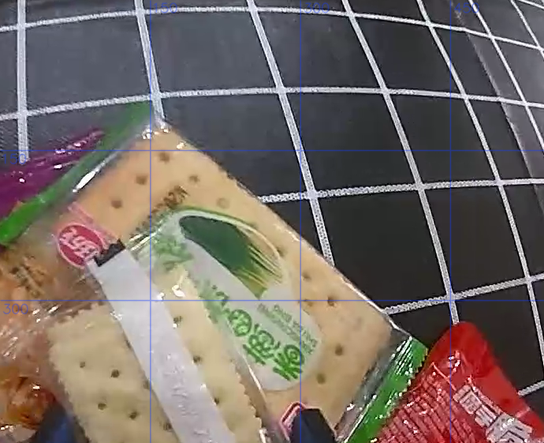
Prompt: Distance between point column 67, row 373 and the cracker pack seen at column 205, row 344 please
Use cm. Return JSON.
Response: {"estimate_cm": 3.5}

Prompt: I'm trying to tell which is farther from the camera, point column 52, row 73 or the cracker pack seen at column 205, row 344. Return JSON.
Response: {"estimate": "point column 52, row 73"}

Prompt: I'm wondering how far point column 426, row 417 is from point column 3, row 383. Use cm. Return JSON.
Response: {"estimate_cm": 14.1}

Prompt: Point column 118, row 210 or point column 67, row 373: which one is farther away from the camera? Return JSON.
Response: {"estimate": "point column 118, row 210"}

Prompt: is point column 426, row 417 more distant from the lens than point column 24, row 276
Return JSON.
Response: {"estimate": true}

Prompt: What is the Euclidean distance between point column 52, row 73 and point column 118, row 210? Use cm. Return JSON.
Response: {"estimate_cm": 7.7}

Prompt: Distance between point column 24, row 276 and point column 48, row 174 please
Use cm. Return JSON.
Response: {"estimate_cm": 3.5}

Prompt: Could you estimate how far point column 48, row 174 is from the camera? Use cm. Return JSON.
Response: {"estimate_cm": 14.6}

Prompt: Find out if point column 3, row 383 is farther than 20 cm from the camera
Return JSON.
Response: {"estimate": false}

